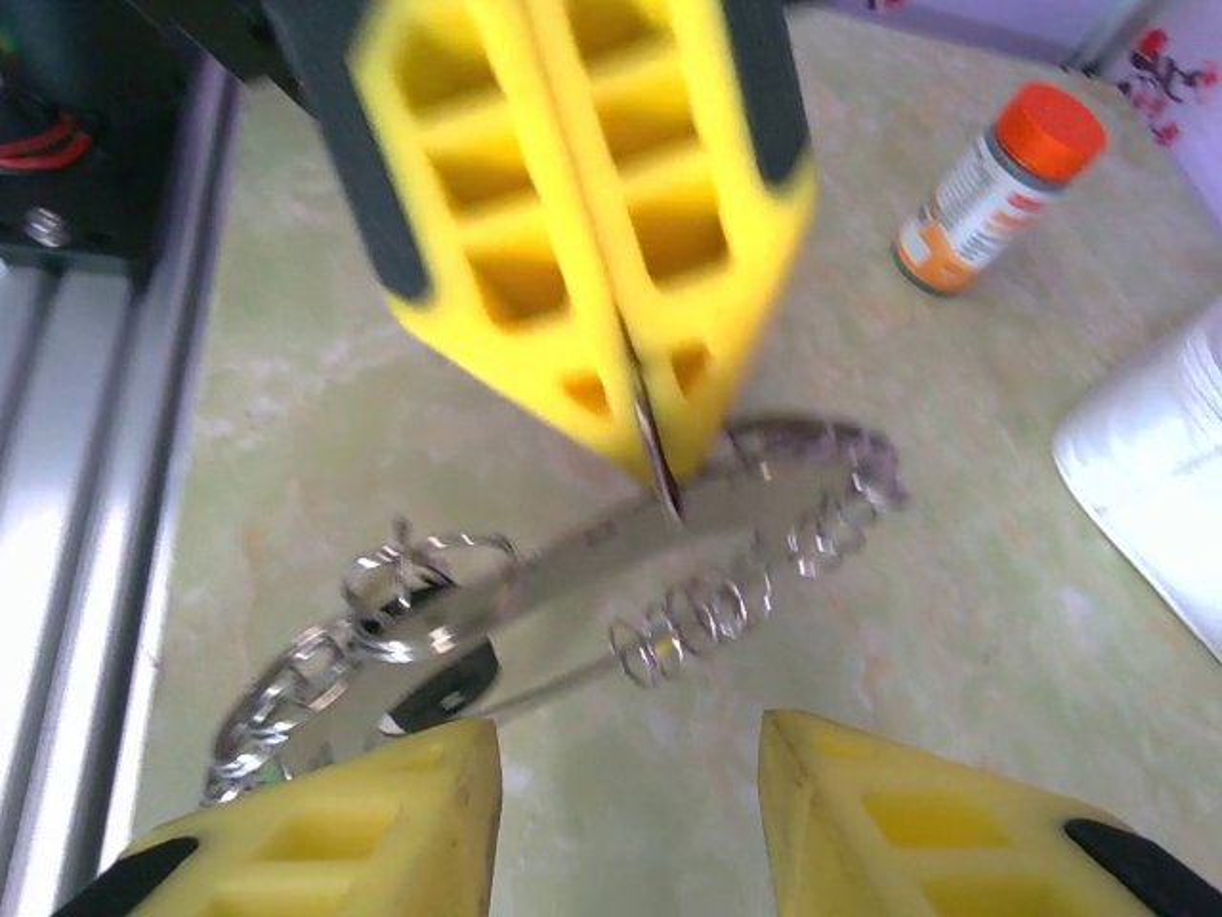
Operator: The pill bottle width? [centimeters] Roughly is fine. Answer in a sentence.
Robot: I'd say 5 cm.
